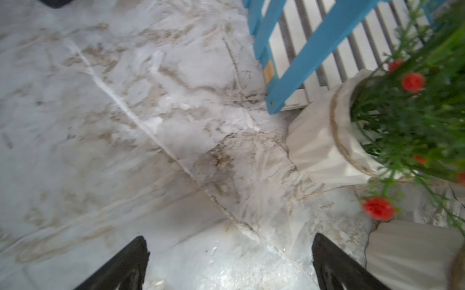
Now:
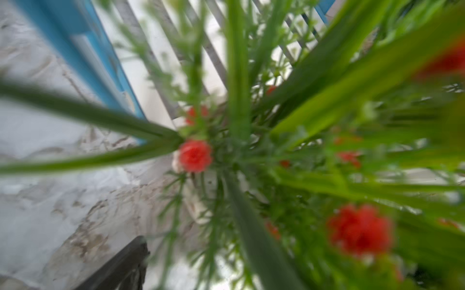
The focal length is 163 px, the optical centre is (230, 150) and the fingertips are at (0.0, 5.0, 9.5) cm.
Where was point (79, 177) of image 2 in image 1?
[222, 112]
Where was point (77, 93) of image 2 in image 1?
[229, 54]
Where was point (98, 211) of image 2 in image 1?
[230, 139]
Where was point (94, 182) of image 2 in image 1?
[230, 118]
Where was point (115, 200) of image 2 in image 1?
[241, 136]
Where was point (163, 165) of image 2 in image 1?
[277, 123]
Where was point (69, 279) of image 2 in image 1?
[206, 177]
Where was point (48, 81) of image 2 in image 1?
[213, 41]
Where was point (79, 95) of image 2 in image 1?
[229, 56]
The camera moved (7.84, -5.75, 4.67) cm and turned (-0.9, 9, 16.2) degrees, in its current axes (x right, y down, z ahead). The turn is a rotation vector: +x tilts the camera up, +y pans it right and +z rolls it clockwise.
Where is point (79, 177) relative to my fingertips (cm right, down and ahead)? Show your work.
Same point in image 1: (222, 112)
Lens distortion: small
With the camera's turn undone = (222, 112) rotated by (0.9, -9, -16.2) degrees = (185, 116)
Disparity in x = 185 − 79 = 106 px
Pixels from centre = 185 − 230 = -45 px
Depth = (focal length × move right − pixels from centre × move ahead) ÷ disparity = (163 × 7.84 − (-45) × 4.67) ÷ 106 = (1277.92 − (-210.15)) ÷ 106 = 1488.07 ÷ 106 = 14.0 cm
Right of the camera = (x − centre x) × depth ÷ focal length = (79 − 230) × 14.0 ÷ 163 = -13.0 cm
Down from the camera = (y − centre y) × depth ÷ focal length = (177 − 150) × 14.0 ÷ 163 = 2.3 cm
Offset = (right, down, depth) − fingertips = (-13.0, 2.3, 14.0) − (0.0, 5.0, 9.5) = (-13.0, -2.7, 4.5) cm
Would closing now pinch that exact spot? no
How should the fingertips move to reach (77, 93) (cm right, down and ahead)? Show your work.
Same point in image 1: (229, 54)
Lens distortion: small
With the camera's turn undone = (229, 54) rotated by (0.9, -9, -16.2) degrees = (175, 56)
Disparity in x = 175 − 77 = 98 px
Pixels from centre = 175 − 230 = -55 px
Depth = (focal length × move right − pixels from centre × move ahead) ÷ disparity = (163 × 7.84 − (-55) × 4.67) ÷ 98 = (1277.92 − (-256.85)) ÷ 98 = 1534.77 ÷ 98 = 15.7 cm
Right of the camera ≈ -14.7 cm
Down from the camera ≈ -5.2 cm
Offset = (right, down, depth) − fingertips = (-14.7, -5.2, 15.7) − (0.0, 5.0, 9.5) = (-14.7, -10.2, 6.2) cm
Would closing now pinch that exact spot? no
